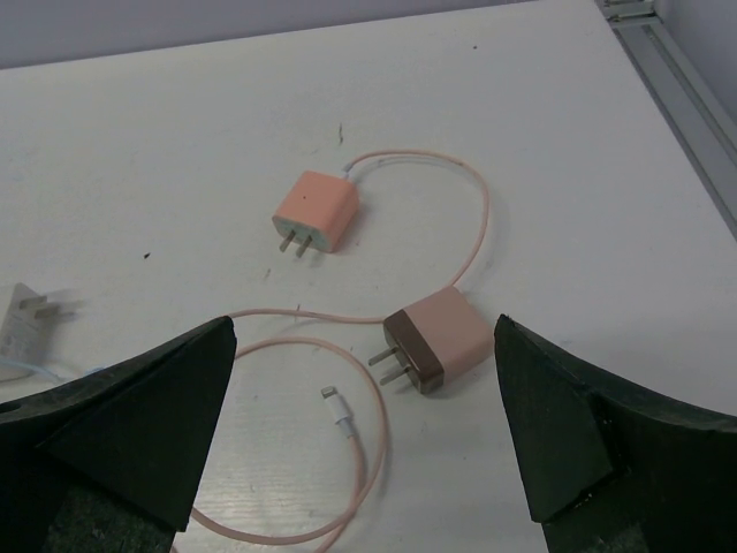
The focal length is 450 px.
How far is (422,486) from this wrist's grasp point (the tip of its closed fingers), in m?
0.111

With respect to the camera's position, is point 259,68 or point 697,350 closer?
point 697,350

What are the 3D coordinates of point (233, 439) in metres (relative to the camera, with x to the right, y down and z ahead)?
(-0.077, 0.088, 0.239)

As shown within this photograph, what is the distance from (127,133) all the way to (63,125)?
2.80 inches

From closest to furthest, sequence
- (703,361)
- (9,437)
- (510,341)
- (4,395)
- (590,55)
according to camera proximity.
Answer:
(9,437) < (510,341) < (703,361) < (4,395) < (590,55)

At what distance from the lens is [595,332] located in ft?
0.820

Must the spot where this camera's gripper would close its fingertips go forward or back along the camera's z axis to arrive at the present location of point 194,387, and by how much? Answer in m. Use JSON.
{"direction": "back", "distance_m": 0.030}

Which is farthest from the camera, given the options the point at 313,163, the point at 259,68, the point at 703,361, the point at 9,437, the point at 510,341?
the point at 259,68

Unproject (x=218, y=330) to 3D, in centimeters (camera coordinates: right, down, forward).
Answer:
(-4.8, 1.7, 13.6)

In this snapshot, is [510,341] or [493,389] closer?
[510,341]

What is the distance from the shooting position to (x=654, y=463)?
2.41 inches

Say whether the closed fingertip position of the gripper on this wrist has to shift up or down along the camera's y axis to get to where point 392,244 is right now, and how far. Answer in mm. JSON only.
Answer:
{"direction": "up", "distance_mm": 38}

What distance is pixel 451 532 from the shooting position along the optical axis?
0.205 meters

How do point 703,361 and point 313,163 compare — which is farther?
point 313,163

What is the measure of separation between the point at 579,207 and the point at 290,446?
9.10 inches

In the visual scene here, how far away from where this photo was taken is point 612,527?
74mm

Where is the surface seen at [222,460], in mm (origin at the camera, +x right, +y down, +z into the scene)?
(-81, 97, 234)

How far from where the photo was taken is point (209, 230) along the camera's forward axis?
32.1 cm

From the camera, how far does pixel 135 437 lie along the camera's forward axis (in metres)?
0.091

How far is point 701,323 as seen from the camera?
0.246 meters

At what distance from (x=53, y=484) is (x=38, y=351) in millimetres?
268

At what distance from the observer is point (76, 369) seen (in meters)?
0.272

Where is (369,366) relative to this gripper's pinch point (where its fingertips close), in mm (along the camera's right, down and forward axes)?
(0, 33, 104)

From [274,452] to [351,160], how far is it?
0.212 metres

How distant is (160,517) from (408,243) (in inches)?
8.66

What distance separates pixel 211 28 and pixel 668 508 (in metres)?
0.514

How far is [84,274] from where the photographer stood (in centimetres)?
31.2
